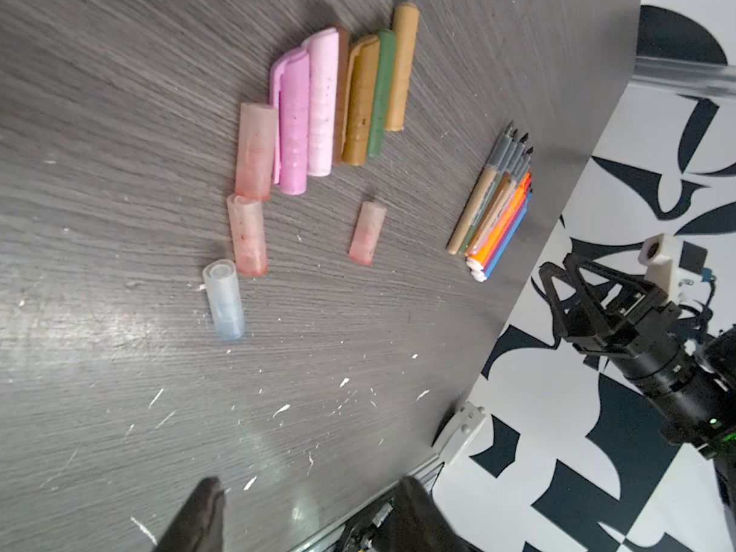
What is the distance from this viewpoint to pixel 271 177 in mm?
186

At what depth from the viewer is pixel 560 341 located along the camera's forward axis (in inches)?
32.27

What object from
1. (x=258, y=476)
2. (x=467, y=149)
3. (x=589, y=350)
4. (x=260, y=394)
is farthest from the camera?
(x=589, y=350)

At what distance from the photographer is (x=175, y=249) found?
0.534 ft

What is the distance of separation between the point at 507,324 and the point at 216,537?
835 millimetres

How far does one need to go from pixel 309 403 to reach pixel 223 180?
199 mm

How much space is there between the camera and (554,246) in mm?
841

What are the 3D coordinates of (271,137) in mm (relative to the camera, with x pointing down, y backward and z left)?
(-54, -165, 41)

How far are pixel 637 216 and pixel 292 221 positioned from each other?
2.506ft

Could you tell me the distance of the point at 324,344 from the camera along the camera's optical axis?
298 millimetres

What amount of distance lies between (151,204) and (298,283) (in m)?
0.110

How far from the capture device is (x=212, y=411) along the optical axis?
226 millimetres

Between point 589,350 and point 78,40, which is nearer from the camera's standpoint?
point 78,40

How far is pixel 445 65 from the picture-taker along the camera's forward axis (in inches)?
10.87

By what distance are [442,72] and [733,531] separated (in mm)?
476

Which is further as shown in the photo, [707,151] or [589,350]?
[707,151]

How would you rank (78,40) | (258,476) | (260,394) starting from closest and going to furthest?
(78,40)
(260,394)
(258,476)

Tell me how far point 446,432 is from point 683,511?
0.369 metres

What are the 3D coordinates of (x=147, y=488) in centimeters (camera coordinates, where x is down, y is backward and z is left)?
(11.0, -20.8, 12.2)

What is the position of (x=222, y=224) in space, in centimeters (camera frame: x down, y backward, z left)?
(-2.2, -17.9, 6.8)

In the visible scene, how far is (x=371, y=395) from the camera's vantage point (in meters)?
0.416

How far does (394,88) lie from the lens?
0.733ft

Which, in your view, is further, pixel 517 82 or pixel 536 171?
pixel 536 171
